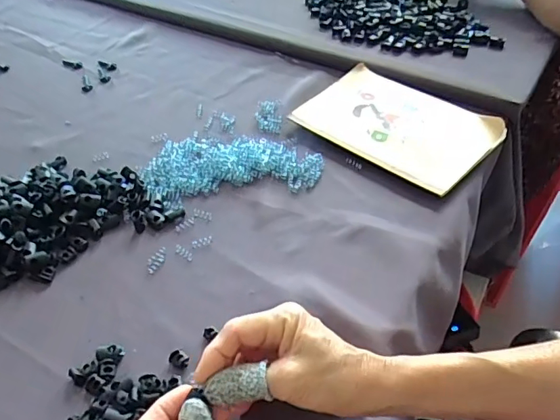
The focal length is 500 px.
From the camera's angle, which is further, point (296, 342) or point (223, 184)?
point (223, 184)

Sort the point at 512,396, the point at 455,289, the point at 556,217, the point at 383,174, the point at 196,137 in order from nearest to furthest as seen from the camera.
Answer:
the point at 512,396 → the point at 455,289 → the point at 383,174 → the point at 196,137 → the point at 556,217

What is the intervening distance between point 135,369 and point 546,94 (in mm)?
748

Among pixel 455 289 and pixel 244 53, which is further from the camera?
pixel 244 53

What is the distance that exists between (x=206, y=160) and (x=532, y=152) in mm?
560

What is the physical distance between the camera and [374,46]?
703 millimetres

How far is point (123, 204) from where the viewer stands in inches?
20.14

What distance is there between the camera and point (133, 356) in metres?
0.40

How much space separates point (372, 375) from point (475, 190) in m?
0.29

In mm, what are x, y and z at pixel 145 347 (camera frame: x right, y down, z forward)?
(-109, 112, 409)

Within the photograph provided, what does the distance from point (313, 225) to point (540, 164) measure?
0.52 meters

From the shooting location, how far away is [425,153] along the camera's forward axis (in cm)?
55.7

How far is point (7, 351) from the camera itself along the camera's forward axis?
416 millimetres

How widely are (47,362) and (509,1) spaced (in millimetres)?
800

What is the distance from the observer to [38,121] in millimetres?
657

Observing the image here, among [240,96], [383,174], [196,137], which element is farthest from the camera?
[240,96]

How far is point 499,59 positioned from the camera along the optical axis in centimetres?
66.0

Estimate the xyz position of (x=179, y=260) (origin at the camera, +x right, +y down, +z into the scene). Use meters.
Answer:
(-0.094, 0.048, 0.473)

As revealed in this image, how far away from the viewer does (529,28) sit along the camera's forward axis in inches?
28.43

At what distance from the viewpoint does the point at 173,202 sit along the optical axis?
1.723ft

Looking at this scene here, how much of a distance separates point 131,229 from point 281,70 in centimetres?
34.3

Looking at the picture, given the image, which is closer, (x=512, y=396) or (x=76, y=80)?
(x=512, y=396)

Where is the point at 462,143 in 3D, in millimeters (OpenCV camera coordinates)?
(206, -75, 566)
